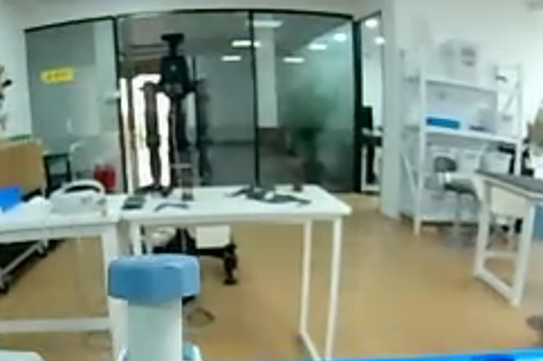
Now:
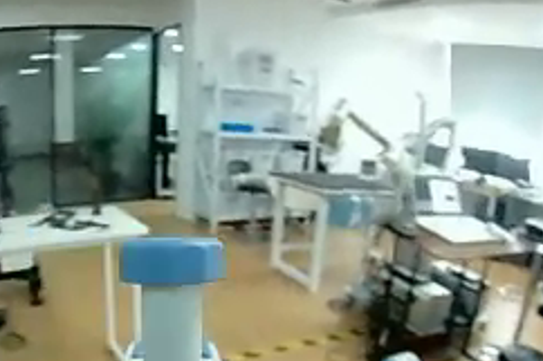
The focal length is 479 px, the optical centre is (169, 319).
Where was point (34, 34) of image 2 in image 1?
[232, 17]
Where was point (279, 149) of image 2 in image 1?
[485, 148]
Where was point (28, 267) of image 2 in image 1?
[223, 245]
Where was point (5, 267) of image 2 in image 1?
[200, 242]
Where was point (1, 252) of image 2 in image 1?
[192, 219]
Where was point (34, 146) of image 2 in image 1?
[239, 133]
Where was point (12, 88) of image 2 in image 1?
[214, 72]
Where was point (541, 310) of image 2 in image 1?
out of view
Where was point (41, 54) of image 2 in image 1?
[242, 41]
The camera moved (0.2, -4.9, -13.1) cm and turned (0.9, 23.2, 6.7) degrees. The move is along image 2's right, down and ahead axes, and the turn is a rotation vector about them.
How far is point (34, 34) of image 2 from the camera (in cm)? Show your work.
Match in image 1: (232, 17)
Lens distortion: too large to triangulate
Depth ≈ 474.7 cm
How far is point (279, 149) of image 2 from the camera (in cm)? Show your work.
Match in image 1: (485, 148)
Lens distortion: too large to triangulate
Depth ≈ 469.0 cm
